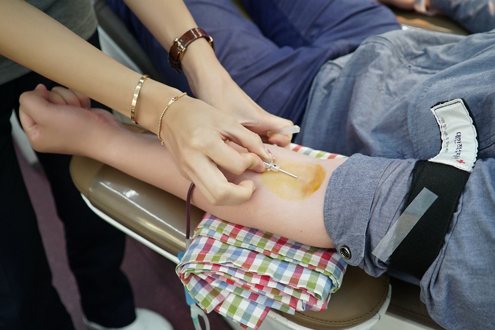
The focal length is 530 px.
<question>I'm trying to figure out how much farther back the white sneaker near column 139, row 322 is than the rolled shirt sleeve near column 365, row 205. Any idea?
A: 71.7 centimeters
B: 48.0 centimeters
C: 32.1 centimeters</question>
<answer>C: 32.1 centimeters</answer>
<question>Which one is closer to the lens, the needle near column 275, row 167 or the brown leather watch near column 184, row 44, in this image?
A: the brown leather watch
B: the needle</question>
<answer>B: the needle</answer>
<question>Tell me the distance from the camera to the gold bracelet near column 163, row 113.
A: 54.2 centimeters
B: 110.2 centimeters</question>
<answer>A: 54.2 centimeters</answer>
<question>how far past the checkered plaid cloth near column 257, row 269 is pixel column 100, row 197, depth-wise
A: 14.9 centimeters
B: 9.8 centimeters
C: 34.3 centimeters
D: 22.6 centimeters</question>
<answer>B: 9.8 centimeters</answer>
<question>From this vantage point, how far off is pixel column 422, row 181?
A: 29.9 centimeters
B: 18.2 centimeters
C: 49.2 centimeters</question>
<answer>C: 49.2 centimeters</answer>
